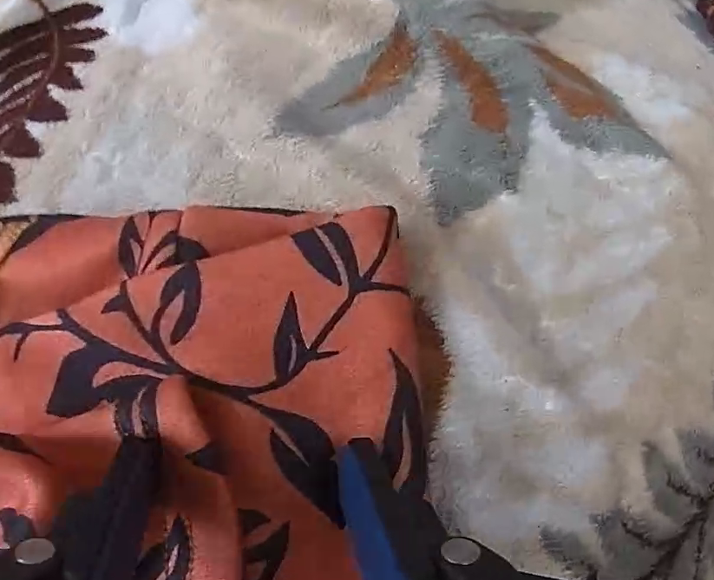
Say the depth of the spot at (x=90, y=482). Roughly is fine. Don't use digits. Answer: Eleven centimetres
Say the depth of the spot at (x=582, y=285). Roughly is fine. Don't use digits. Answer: Sixteen centimetres
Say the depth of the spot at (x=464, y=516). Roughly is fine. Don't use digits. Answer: Thirteen centimetres
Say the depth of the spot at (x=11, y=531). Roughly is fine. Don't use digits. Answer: Ten centimetres
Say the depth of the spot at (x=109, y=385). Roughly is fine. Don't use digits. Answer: Twelve centimetres
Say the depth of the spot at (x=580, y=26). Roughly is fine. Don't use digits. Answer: Twenty-two centimetres
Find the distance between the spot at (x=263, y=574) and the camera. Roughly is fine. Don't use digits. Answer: Ten centimetres
